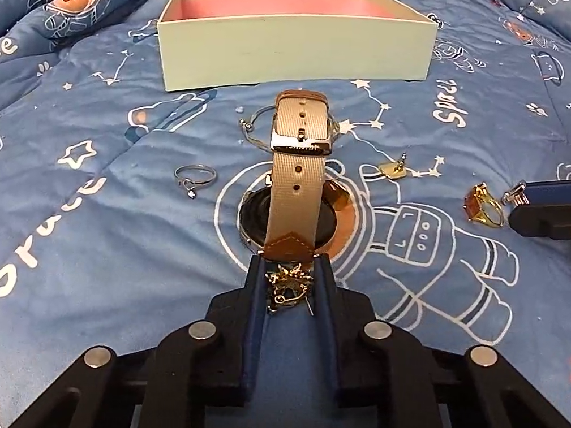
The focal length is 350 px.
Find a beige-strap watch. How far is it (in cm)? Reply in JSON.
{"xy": [300, 128], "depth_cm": 10.8}
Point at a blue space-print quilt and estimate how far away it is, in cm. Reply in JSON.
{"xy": [27, 229], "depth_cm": 11.5}
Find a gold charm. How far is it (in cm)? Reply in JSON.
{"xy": [480, 204], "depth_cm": 15.0}
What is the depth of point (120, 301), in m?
0.10
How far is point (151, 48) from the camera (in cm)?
26.7
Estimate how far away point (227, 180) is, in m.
0.15
